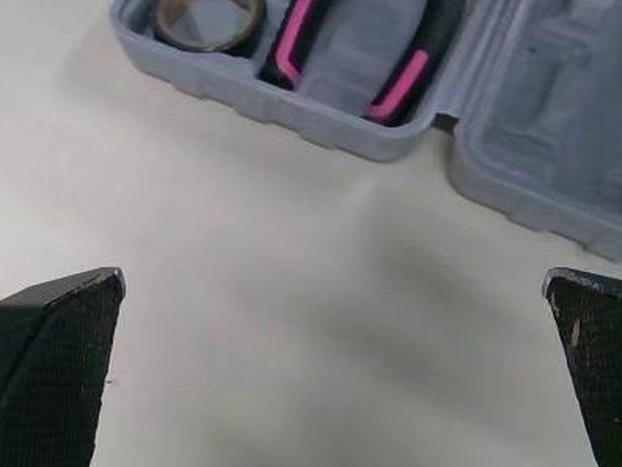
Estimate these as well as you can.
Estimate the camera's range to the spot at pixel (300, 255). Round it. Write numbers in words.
twenty centimetres
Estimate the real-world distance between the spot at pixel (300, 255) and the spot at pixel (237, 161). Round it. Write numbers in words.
four centimetres
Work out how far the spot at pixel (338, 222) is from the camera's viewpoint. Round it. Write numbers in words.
twenty-one centimetres
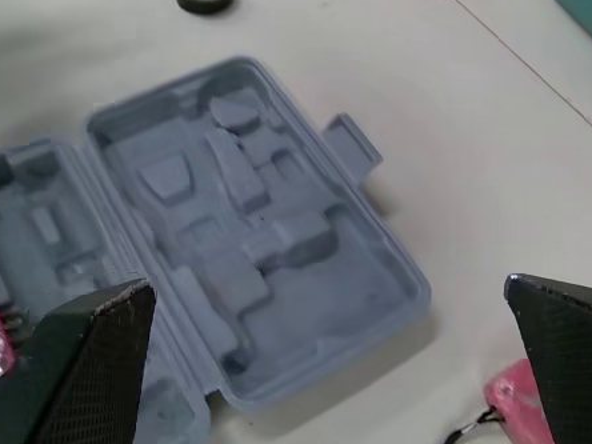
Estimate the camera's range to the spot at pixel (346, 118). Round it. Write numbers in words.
thirty-two centimetres
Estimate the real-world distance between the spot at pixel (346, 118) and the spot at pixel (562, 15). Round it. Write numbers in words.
twenty-five centimetres
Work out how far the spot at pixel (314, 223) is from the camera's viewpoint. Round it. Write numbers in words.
twenty-nine centimetres
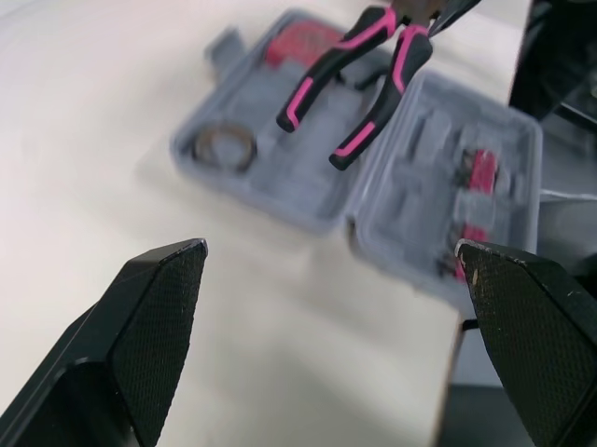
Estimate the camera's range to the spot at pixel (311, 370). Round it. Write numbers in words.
twenty centimetres
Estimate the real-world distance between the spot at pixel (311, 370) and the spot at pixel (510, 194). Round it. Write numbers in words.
twenty centimetres
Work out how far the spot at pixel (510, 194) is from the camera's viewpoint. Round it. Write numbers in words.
twenty-eight centimetres
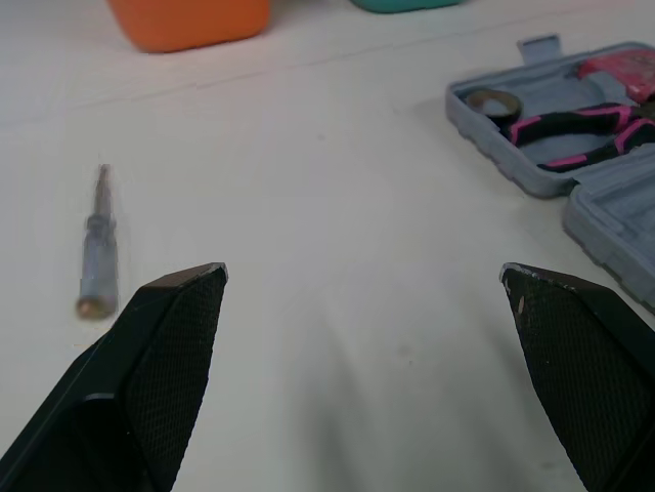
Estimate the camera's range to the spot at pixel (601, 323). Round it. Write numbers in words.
seven centimetres
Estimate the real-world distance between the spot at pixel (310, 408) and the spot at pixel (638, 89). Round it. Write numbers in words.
thirty-two centimetres
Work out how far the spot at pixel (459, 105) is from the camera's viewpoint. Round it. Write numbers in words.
twenty-nine centimetres
